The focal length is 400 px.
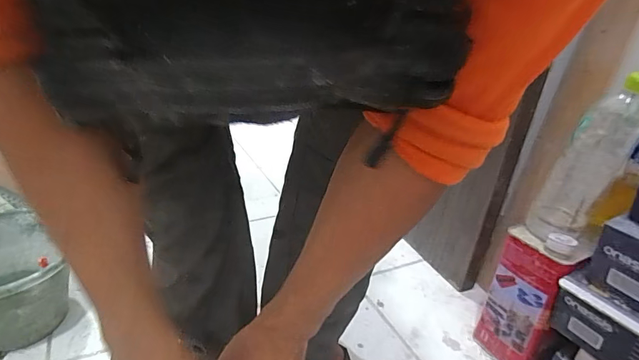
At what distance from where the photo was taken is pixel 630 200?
0.628m

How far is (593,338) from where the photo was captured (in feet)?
1.980

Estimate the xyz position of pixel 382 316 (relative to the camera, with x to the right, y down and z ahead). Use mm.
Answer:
(120, 270, 801)

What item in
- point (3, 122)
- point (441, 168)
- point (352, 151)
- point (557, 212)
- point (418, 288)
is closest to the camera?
point (3, 122)

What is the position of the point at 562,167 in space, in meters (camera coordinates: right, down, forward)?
(0.361, -0.017, 0.645)

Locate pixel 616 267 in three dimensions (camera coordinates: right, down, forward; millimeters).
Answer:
(385, 115, 565)

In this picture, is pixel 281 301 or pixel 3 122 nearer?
pixel 3 122

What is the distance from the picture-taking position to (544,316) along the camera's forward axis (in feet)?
2.147

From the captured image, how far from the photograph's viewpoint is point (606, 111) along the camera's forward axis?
0.588 m

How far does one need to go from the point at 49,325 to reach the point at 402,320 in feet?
2.146

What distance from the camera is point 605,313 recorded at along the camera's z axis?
583 millimetres

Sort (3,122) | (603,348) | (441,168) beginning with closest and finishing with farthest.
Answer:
(3,122) → (441,168) → (603,348)

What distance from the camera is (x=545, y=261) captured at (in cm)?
64.3

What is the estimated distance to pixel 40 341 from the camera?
655 mm

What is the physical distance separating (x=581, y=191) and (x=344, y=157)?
477 mm

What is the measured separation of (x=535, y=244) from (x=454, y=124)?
1.602 ft

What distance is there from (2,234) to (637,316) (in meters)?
1.030

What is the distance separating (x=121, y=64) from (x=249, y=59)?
0.065m

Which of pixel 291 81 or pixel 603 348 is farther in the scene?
pixel 603 348

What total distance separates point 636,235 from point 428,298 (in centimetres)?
41.0

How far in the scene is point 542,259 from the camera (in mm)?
646

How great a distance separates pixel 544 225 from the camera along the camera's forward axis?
0.677 metres

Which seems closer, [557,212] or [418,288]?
[557,212]
